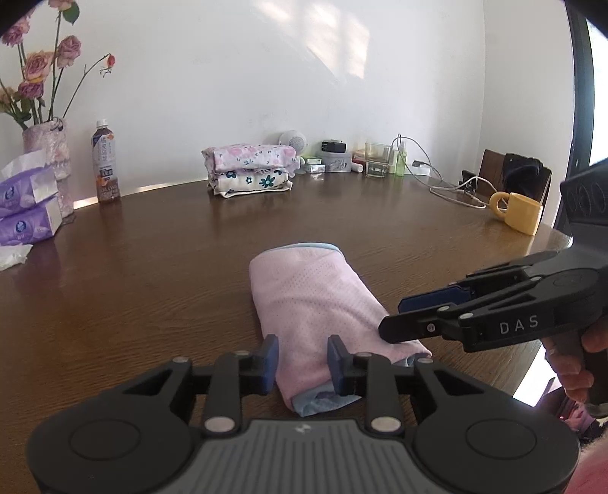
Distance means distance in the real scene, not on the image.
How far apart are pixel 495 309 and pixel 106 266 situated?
396mm

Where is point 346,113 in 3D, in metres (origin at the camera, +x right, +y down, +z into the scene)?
(0.146, -0.565, 0.860)

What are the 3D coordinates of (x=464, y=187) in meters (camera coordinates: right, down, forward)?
(0.543, -0.300, 0.818)

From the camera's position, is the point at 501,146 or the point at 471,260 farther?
the point at 501,146

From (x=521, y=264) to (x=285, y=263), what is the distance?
0.19 metres

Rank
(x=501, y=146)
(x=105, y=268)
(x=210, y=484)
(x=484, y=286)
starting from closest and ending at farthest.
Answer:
(x=210, y=484) → (x=484, y=286) → (x=105, y=268) → (x=501, y=146)

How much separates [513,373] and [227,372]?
0.23 metres

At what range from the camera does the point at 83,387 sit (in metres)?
0.15

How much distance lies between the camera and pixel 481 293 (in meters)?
0.18

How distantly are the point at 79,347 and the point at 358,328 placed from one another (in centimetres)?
23.5

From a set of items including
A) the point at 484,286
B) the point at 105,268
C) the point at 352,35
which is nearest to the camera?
the point at 484,286

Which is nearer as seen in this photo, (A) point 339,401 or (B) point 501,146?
(A) point 339,401

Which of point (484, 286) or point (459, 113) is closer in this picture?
point (484, 286)

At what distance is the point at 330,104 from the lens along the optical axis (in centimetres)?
81.8

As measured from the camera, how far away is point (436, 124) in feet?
3.60

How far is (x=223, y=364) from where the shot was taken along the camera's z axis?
93mm

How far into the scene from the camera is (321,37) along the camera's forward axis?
2.213ft

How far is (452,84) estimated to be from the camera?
102.6 cm

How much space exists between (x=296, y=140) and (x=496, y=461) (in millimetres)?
838

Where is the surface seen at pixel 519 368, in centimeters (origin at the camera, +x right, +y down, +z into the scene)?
(19.1, 8.2, 18.7)

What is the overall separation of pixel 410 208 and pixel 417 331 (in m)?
0.46

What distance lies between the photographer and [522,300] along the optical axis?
110mm

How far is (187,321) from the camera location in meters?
0.23
